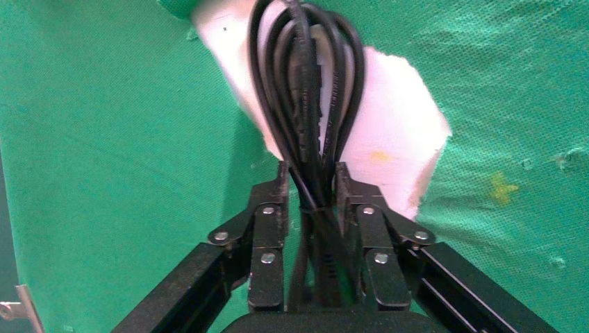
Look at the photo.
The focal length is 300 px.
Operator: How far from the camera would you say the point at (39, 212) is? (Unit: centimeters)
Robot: 29 cm
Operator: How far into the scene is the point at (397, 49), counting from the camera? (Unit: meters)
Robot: 0.14 m
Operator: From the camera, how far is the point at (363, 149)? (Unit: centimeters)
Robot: 16 cm
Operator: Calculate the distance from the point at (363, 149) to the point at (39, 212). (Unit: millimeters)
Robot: 317 mm
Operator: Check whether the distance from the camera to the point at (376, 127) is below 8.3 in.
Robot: Yes
